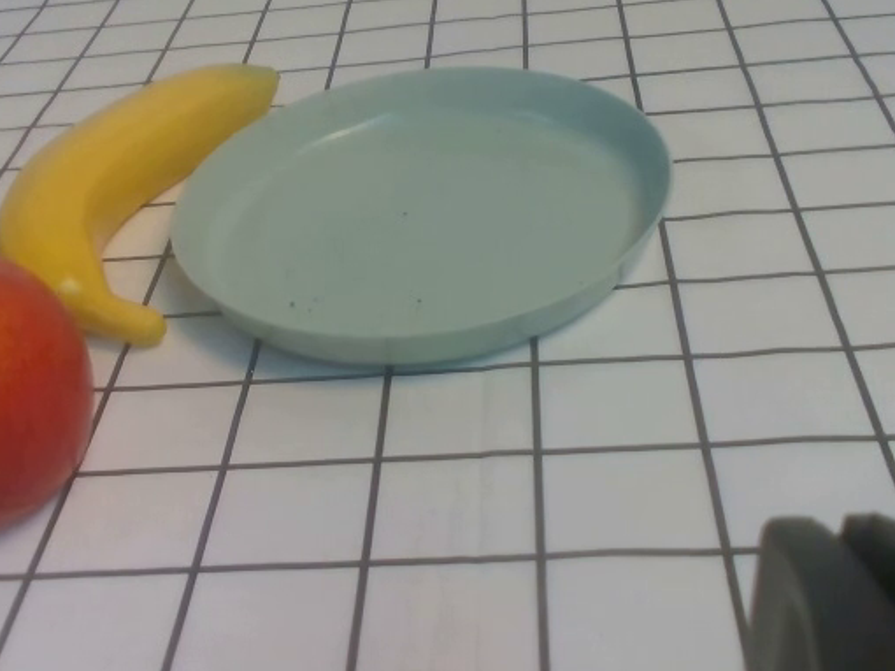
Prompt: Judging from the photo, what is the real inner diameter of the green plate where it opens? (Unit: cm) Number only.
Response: 17.6

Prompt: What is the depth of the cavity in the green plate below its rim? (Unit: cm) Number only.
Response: 1.5

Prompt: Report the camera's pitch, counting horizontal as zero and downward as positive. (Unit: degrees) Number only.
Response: 38

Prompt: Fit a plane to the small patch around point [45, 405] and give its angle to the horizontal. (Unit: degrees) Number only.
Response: 78

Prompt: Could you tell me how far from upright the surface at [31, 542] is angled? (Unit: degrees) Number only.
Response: 90

